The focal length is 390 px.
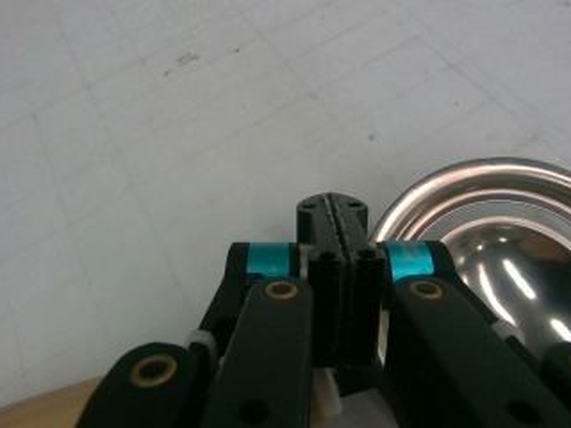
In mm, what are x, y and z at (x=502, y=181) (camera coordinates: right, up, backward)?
(54, 8, -96)

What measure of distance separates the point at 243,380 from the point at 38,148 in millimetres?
137

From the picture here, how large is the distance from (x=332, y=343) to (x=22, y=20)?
210 mm

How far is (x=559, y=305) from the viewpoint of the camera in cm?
8.6

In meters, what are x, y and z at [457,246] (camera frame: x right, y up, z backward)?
(0.042, -0.008, -0.095)

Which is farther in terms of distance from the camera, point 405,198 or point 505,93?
point 505,93

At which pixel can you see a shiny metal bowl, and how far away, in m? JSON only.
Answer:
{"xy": [527, 241], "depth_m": 0.092}

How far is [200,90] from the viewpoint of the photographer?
14.8 centimetres

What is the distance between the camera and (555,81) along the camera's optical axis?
0.423 feet

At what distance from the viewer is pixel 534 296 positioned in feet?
0.29

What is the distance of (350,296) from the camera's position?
7.4 cm

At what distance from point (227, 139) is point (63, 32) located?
0.351ft

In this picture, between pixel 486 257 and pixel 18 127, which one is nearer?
pixel 486 257

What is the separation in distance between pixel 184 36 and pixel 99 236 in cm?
9.3

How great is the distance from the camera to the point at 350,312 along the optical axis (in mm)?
75

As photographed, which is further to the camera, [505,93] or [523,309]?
[505,93]

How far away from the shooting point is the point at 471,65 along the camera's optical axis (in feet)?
0.45

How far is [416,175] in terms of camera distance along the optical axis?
118 mm
